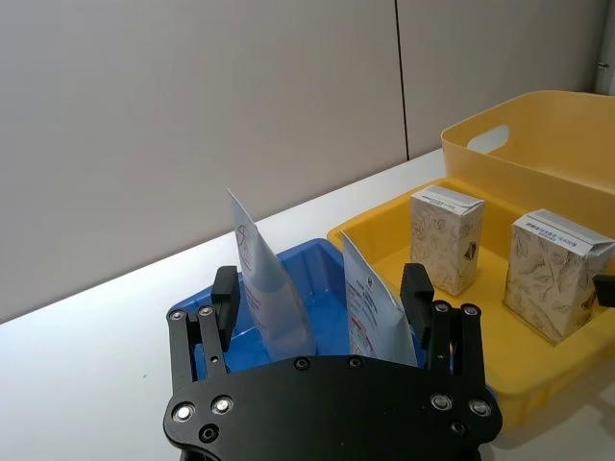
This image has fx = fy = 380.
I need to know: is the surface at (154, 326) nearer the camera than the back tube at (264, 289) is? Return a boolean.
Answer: false
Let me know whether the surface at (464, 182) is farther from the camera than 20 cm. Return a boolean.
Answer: true
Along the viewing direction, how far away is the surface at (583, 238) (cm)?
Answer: 26.8 cm
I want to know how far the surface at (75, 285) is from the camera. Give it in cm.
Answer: 52.4 cm
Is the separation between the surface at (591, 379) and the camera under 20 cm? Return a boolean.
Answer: false
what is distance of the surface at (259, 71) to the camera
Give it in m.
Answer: 0.509 m
